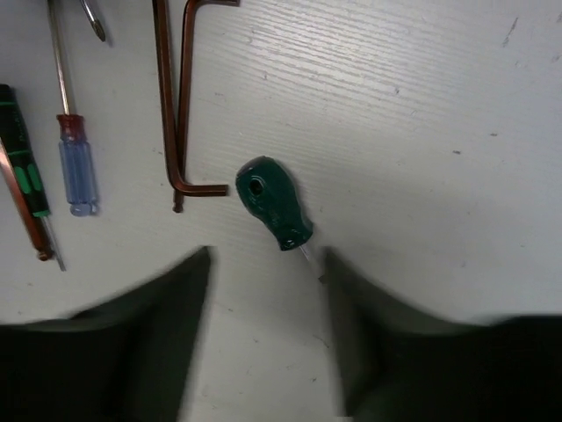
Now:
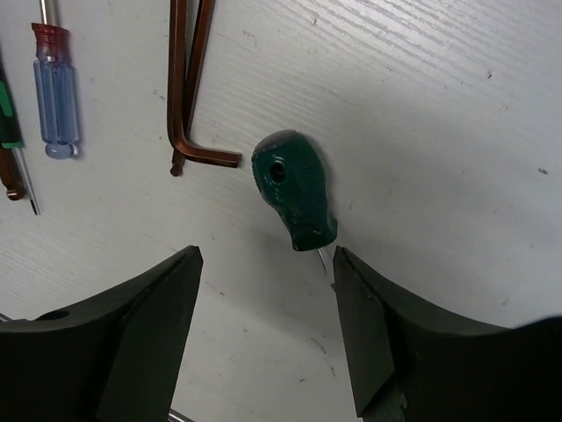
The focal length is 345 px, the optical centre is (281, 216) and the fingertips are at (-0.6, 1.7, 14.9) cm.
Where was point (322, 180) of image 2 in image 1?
[291, 189]
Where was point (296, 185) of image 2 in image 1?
[271, 195]
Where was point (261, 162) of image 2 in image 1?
[242, 182]
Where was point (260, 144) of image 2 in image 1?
[240, 170]
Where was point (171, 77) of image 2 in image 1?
[166, 135]
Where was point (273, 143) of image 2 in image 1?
[249, 166]
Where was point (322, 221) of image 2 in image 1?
[298, 222]
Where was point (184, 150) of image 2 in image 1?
[182, 188]
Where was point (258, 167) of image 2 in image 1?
[241, 187]
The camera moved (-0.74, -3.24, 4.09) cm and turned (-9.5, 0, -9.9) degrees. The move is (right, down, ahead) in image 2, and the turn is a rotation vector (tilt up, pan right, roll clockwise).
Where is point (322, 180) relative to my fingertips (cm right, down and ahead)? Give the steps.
In image 1: (291, 189)
Lens distortion: small
With the camera's turn undone = (291, 189) rotated by (9.5, 0, 9.9) degrees = (301, 133)
Shift in y = 133 - 180 = -47 px
Pixels from centre = 133 - 216 = -83 px
Depth = (focal length * move down - pixels from centre * move ahead) / shift = (345 * (-3.24) - (-83) * 4.09) / (-47) = (-1117.8 - (-339.47)) / (-47) = -778.33 / (-47) = 16.6 cm
Right of the camera = (x - centre x) * depth / focal length = (322 - 281) * 16.6 / 345 = 2.0 cm
Down from the camera = (y - centre y) * depth / focal length = (180 - 216) * 16.6 / 345 = -1.7 cm
From the fingertips = (right, down, depth) - fingertips = (2.0, -1.7, 16.6) - (-0.6, 1.7, 14.9) = (2.6, -3.4, 1.7) cm
Between the fingers? no
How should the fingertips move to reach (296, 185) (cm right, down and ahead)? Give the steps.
In image 1: (271, 195)
Lens distortion: small
With the camera's turn undone = (271, 195) rotated by (9.5, 0, 9.9) degrees = (280, 135)
Shift in y = 135 - 185 = -50 px
Pixels from centre = 135 - 216 = -81 px
Depth = (focal length * move down - pixels from centre * move ahead) / shift = (345 * (-3.24) - (-81) * 4.09) / (-50) = (-1117.8 - (-331.29)) / (-50) = -786.51 / (-50) = 15.7 cm
Right of the camera = (x - centre x) * depth / focal length = (296 - 281) * 15.7 / 345 = 0.7 cm
Down from the camera = (y - centre y) * depth / focal length = (185 - 216) * 15.7 / 345 = -1.4 cm
From the fingertips = (right, down, depth) - fingertips = (0.7, -1.4, 15.7) - (-0.6, 1.7, 14.9) = (1.3, -3.1, 0.8) cm
Between the fingers? no
